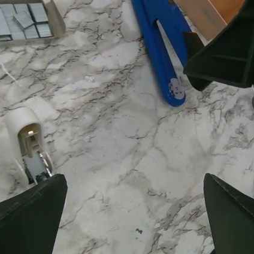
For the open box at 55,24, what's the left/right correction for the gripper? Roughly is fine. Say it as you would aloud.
left eighty-five millimetres

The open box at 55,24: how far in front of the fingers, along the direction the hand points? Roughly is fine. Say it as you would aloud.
one hundred eighty-four millimetres

